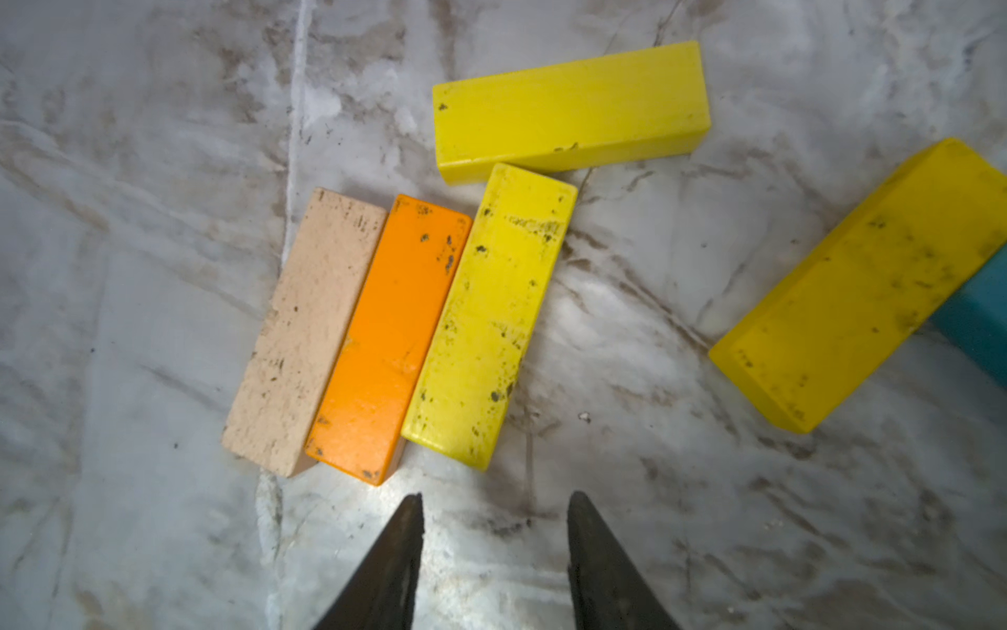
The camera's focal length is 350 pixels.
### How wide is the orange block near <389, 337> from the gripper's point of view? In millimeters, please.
about 29 mm

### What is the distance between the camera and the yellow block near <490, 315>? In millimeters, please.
about 115 mm

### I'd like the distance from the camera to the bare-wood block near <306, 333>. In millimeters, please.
about 122 mm

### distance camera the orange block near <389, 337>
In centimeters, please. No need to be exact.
about 12 cm

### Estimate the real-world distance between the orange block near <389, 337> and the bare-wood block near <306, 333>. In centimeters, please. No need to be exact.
about 3 cm

